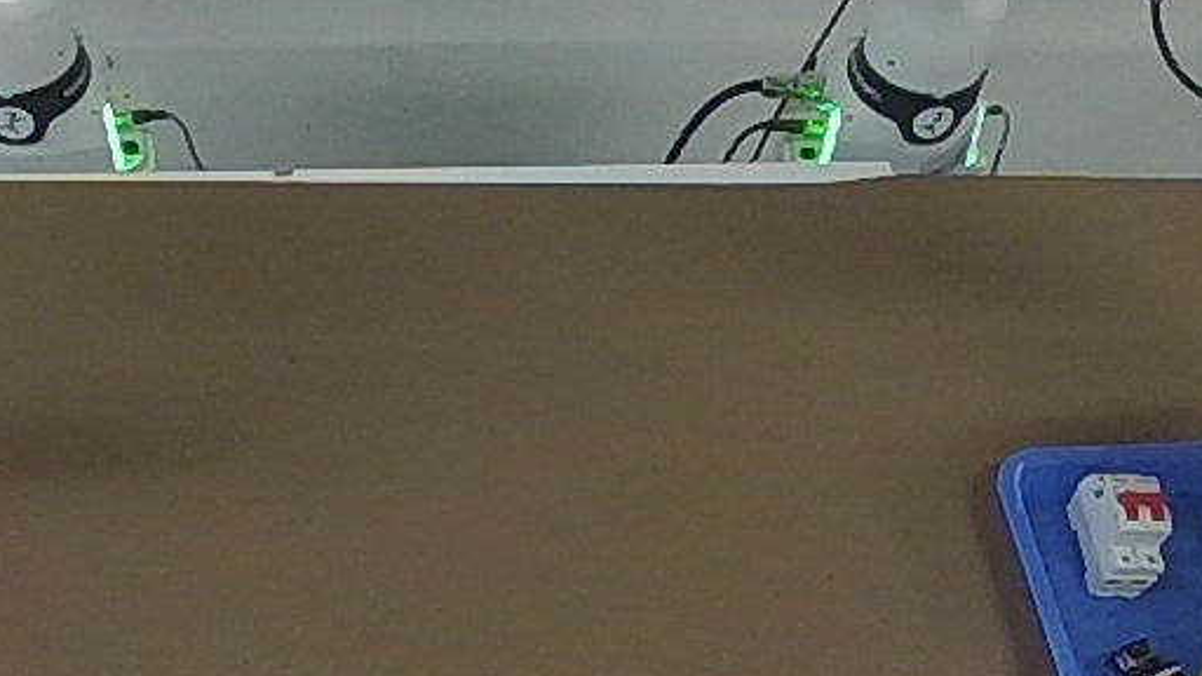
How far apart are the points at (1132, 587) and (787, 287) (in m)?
0.358
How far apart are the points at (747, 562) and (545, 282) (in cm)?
30.2
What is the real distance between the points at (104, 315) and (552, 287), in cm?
36.2
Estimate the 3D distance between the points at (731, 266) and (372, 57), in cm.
87.8
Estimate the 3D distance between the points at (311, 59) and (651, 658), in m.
1.196
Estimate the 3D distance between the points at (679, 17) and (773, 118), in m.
0.477
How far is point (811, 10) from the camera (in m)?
1.849
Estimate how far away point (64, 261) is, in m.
1.186
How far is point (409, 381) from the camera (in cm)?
112.0
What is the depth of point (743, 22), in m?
1.890
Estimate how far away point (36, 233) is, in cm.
120.7
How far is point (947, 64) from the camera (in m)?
1.258
